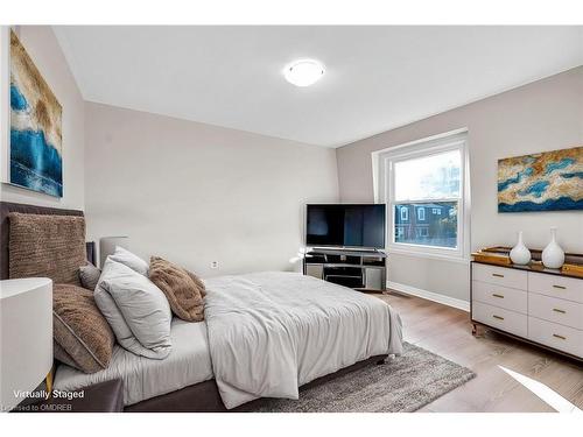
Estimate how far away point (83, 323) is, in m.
1.10
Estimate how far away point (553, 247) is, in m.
2.18
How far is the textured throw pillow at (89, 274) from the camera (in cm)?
156.3
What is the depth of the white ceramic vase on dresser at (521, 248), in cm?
234.6
